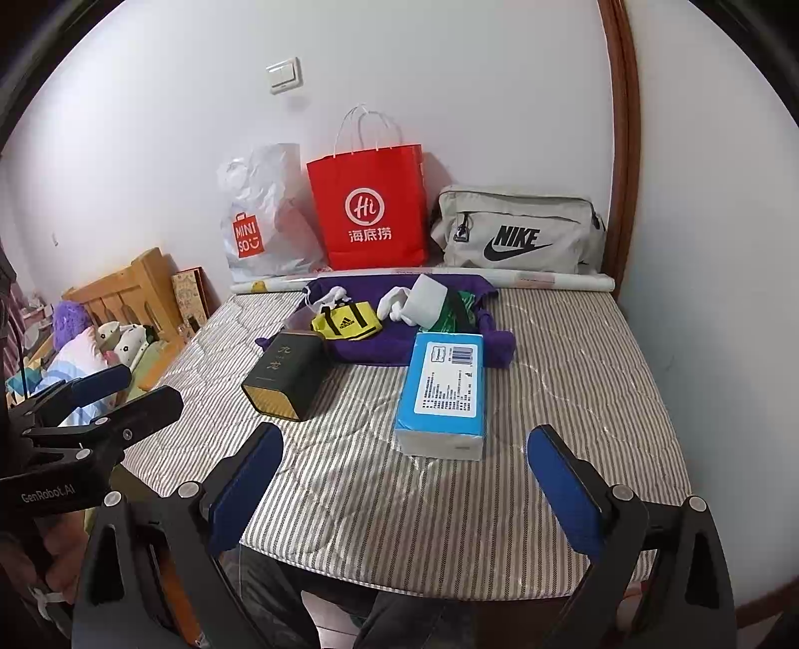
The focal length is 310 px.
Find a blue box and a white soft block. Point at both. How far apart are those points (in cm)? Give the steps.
Blue box: at (445, 395), depth ≈ 32.4 cm
White soft block: at (425, 300), depth ≈ 45.3 cm
Difference in the image plane ≈ 11.9 cm
Depth difference = 45.3 - 32.4 = 12.9 cm
Straight-line distance = √(difference in the image plane² + depth difference²) = √(11.9² + 12.9²) = 17.6 cm
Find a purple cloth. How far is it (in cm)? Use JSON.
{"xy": [380, 350], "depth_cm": 43.9}
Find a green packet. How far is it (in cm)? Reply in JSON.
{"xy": [455, 312], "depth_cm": 47.4}
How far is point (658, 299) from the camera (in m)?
0.501
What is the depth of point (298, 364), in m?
0.384
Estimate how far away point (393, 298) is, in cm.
49.5
